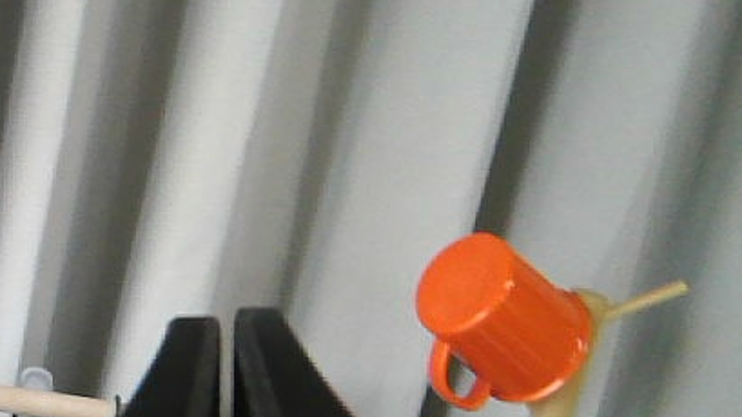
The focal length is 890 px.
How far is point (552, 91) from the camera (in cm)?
64.8
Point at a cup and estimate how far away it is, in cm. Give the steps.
Location: (517, 329)
Edges: (444, 398), (536, 272)
Span in the image = √((536 − 444)² + (398 − 272)²) = 156 px
Actual span ≈ 8.5 cm
Distance = focal length × actual span ÷ span in the image = 890 × 8.5 ÷ 156 = 48.5 cm
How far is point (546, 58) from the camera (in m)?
0.64
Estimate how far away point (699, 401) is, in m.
0.74
